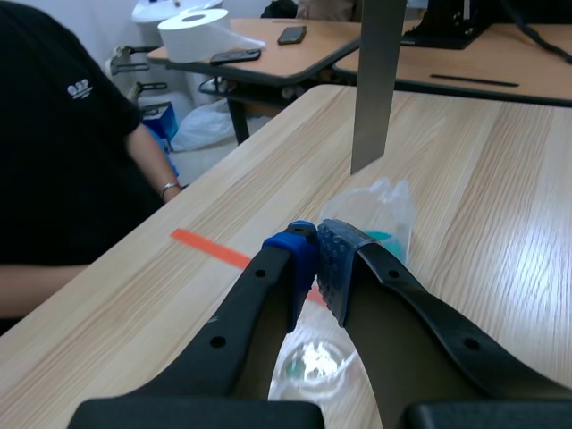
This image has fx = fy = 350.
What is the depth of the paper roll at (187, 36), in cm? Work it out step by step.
Real size ~ 22.4 cm
Edges: (163, 41), (230, 28)
Size in pixels = sqrt((230 - 163)**2 + (41 - 28)**2) = 68 px
Depth = focal length * real size / size in pixels = 350 * 22.4 / 68 = 115.3 cm
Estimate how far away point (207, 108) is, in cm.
227.5
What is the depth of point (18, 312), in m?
0.529
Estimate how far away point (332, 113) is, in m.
0.712
